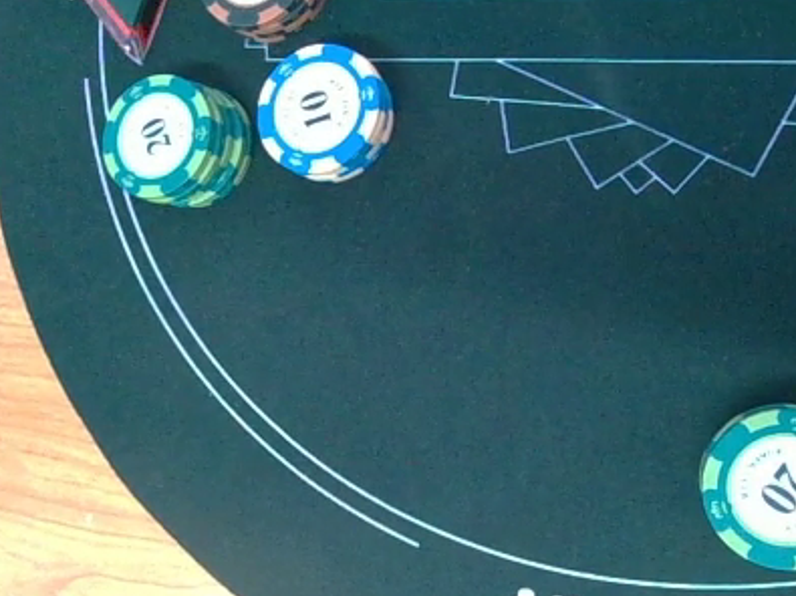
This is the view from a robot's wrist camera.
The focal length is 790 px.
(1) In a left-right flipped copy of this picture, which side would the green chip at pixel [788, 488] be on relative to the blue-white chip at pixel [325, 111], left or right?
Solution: left
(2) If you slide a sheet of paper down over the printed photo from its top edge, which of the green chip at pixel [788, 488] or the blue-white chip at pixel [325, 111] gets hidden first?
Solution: the blue-white chip
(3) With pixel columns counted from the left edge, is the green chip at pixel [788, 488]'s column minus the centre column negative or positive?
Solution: positive
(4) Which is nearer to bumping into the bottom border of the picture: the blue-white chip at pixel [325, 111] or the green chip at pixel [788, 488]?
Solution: the green chip
